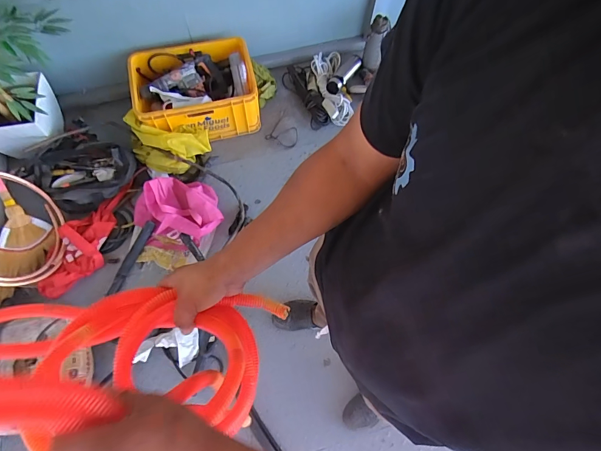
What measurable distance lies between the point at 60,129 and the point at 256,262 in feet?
4.85

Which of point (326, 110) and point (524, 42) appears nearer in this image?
point (524, 42)

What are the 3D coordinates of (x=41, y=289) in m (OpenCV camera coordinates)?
(-0.930, 0.228, 1.299)

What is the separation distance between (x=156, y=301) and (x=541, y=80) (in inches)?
19.21

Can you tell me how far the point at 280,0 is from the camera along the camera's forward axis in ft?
4.56

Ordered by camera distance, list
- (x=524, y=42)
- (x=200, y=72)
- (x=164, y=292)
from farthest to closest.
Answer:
1. (x=200, y=72)
2. (x=164, y=292)
3. (x=524, y=42)

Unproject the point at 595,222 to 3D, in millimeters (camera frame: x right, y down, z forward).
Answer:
(146, -1, 180)

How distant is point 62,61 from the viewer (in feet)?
4.37

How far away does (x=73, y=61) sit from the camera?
4.453 ft

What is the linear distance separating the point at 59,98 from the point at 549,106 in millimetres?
1858

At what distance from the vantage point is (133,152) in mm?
1485

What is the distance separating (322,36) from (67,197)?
127.4 cm

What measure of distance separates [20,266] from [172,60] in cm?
98.6

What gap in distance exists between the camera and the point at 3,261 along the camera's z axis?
1.30 m

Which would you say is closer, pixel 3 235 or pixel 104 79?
pixel 3 235

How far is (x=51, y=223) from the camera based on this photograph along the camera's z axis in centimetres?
140.8

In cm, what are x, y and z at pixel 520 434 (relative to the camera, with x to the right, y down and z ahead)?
(14.5, 13.8, 23.9)

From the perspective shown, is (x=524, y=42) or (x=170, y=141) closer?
(x=524, y=42)

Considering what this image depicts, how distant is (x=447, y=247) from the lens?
0.801 feet

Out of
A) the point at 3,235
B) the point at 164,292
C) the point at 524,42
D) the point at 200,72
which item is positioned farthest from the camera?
the point at 200,72

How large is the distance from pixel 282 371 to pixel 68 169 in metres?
1.15

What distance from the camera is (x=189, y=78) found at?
4.889 feet

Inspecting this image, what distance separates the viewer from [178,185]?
1455 millimetres
